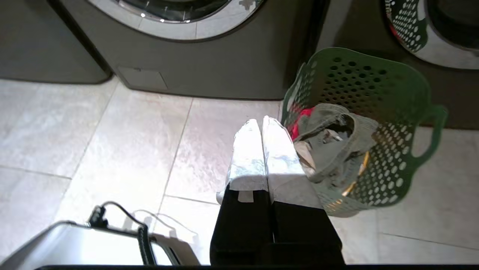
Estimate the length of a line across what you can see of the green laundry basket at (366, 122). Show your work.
True size ≈ 39.4 cm
Edge pixels: (329, 48), (404, 196)
Size in the image = √((404 - 329)² + (196 - 48)²) = 166 px
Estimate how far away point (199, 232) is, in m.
0.731
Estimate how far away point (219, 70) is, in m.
0.788
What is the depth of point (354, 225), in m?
0.742
